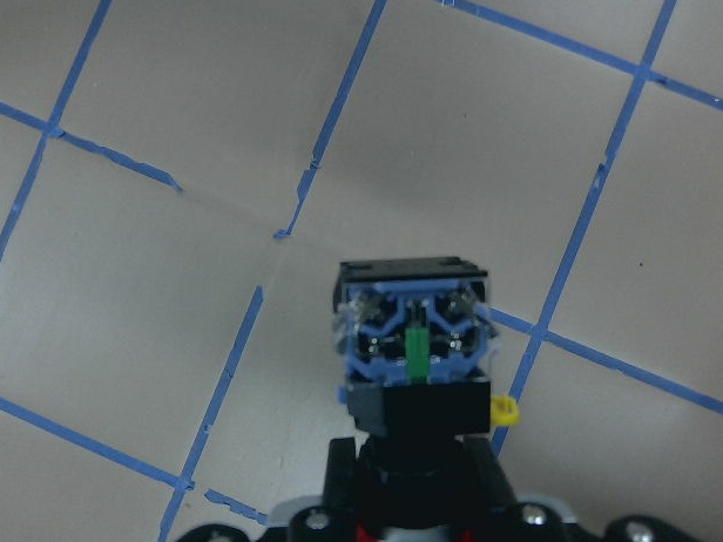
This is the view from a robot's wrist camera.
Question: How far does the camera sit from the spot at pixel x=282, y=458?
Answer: 47.3 cm

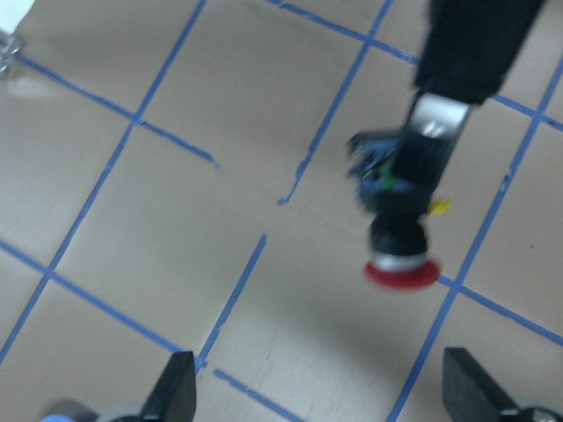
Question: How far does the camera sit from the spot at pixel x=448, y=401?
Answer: 14.1 cm

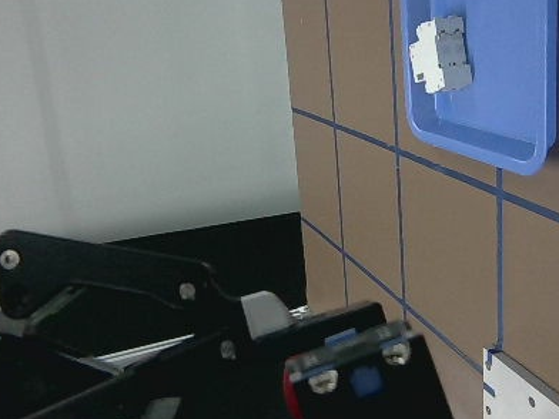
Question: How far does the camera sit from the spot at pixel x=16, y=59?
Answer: 211.0 cm

